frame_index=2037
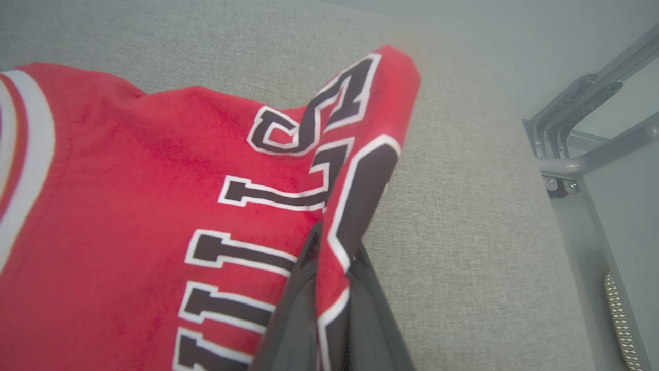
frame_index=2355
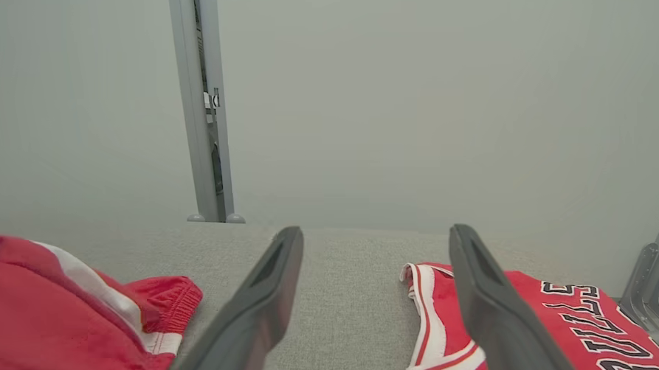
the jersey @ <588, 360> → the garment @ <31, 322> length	13.1 inches.
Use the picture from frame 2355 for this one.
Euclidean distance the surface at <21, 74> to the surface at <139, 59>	8.6 inches.
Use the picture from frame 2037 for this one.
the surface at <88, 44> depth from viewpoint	6.8 inches.
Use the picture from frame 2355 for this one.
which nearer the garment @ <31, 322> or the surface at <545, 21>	The garment @ <31, 322>.
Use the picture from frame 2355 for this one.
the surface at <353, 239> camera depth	17.6 inches.
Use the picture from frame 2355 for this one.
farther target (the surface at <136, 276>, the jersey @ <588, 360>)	The surface at <136, 276>.
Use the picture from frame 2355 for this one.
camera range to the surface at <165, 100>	27.5 inches.
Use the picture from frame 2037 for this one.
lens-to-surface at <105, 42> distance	6.9 inches.
